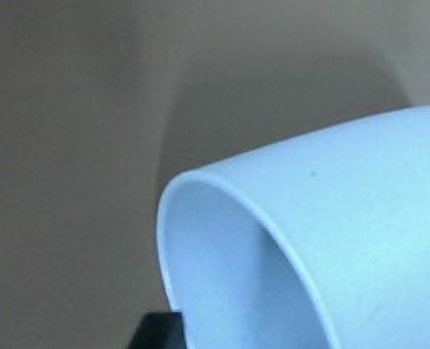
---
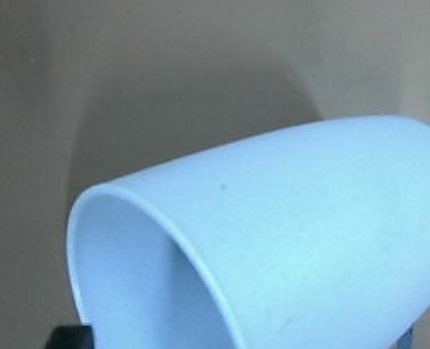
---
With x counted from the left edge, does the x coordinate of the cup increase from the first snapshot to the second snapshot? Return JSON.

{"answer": "no"}

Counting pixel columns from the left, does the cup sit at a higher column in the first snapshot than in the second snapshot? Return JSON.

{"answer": "yes"}

